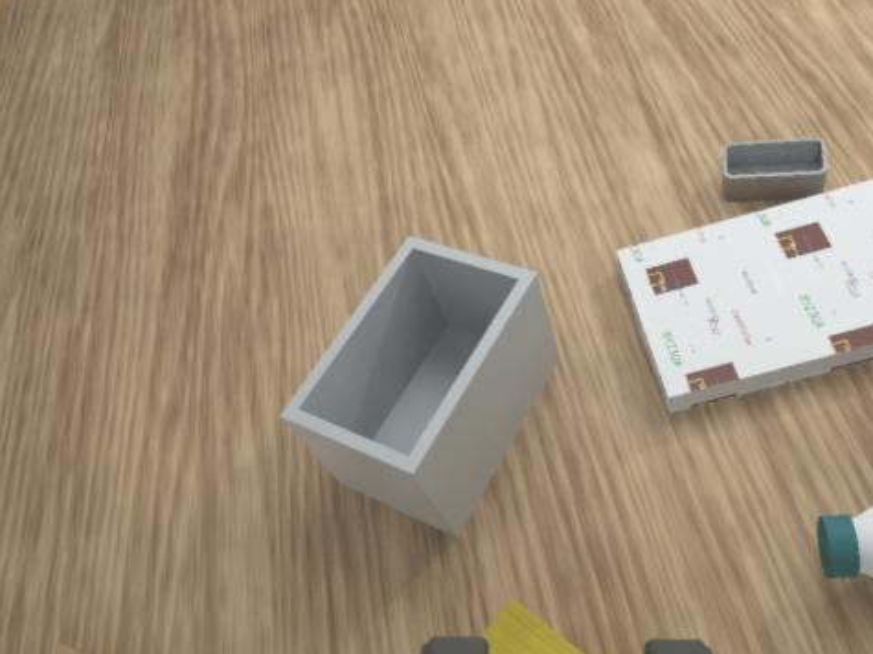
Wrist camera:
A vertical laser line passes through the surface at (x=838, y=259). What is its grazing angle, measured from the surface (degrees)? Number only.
90
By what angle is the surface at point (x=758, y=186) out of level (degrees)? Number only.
89
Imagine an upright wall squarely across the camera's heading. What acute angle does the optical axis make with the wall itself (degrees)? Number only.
40
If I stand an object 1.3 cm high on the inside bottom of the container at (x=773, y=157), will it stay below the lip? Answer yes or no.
yes
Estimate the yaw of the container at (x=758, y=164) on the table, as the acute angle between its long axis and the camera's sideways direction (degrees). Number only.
11
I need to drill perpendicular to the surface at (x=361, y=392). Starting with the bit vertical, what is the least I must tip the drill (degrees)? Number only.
90
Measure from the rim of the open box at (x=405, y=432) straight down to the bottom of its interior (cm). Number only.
7.9
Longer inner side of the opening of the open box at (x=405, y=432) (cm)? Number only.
12.0
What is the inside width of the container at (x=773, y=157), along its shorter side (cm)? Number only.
3.0
